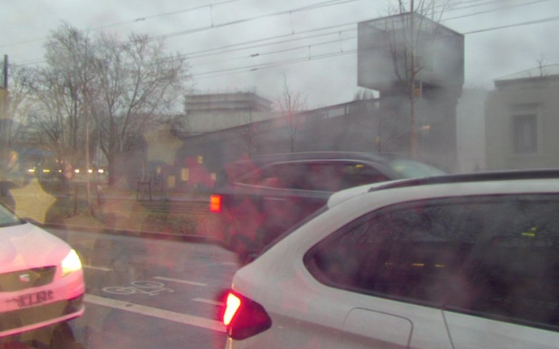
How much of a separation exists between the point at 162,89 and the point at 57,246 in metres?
73.6

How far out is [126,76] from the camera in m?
71.2

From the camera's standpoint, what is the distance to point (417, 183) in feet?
7.25

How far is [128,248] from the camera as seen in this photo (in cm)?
1120

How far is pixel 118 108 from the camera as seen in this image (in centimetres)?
7132

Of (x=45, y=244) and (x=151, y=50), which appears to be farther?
(x=151, y=50)

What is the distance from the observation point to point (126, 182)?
64572 mm

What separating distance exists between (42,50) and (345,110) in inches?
1855

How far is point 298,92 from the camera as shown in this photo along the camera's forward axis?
85.3ft

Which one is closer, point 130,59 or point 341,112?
point 341,112

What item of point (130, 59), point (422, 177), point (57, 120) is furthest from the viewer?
point (130, 59)

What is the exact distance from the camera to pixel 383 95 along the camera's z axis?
48.2 m

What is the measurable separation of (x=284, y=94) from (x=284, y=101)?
1.21 ft

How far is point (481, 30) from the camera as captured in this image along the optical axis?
2324 millimetres

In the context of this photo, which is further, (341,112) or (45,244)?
(341,112)

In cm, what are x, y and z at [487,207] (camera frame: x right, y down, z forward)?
(73, 11, 210)

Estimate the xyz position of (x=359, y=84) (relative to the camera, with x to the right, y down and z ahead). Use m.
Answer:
(6.20, -6.79, 45.62)

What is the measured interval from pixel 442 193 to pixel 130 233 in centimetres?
1197

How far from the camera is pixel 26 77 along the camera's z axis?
70287 millimetres

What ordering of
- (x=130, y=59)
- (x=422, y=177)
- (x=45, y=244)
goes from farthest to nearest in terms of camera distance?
(x=130, y=59) > (x=45, y=244) > (x=422, y=177)

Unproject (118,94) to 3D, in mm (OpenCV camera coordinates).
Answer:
(-20266, -9831, 71790)

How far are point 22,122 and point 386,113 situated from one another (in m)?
49.9

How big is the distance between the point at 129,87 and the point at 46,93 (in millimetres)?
10800
